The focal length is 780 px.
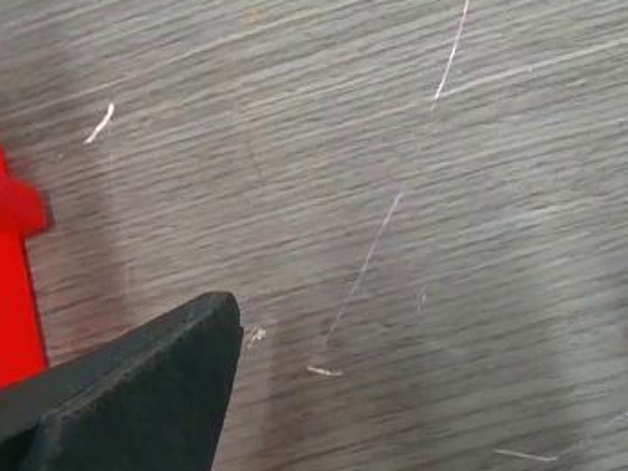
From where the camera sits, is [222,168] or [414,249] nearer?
[414,249]

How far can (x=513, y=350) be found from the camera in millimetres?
161

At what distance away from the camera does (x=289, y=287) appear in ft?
0.599

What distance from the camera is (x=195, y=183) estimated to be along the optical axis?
19.8cm

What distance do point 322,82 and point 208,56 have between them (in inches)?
1.27

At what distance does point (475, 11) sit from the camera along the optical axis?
0.606 feet

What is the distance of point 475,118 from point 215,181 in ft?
0.212

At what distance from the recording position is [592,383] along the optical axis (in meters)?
0.153

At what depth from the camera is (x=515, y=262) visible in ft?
0.543

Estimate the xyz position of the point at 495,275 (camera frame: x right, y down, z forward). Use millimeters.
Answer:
(39, 9, 166)

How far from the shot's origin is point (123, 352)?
119 millimetres

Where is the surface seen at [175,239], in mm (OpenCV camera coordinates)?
(-31, 1, 196)

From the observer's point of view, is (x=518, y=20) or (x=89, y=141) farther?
(x=89, y=141)

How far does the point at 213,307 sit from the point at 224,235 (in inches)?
1.89

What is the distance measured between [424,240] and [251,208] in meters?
0.043

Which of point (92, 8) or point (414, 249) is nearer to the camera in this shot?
point (414, 249)

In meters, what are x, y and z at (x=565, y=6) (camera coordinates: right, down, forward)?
(0.059, -0.055, 0.177)

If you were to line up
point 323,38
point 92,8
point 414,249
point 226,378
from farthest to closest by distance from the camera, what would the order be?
point 92,8 → point 323,38 → point 414,249 → point 226,378

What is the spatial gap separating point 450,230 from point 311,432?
0.053 meters

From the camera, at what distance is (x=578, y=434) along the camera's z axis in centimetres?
15.2

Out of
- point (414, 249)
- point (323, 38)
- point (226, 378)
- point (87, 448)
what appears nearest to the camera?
point (87, 448)

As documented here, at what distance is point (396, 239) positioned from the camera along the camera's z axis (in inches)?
6.94

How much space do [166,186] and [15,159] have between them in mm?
45
